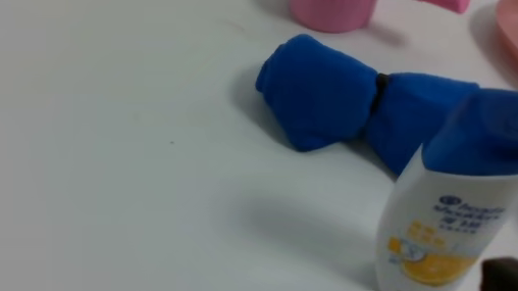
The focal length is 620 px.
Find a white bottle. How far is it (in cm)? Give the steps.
Pixel: (443, 228)
Endpoints: (410, 159), (503, 224)
Size in the image = √((503 - 410)² + (224 - 159)²) = 113 px
Actual size ≈ 5.5 cm
Depth = focal length × actual size / size in the image = 620 × 5.5 / 113 = 30.2 cm
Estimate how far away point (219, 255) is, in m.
0.420
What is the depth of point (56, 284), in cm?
40.1
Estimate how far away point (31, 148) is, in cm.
46.9
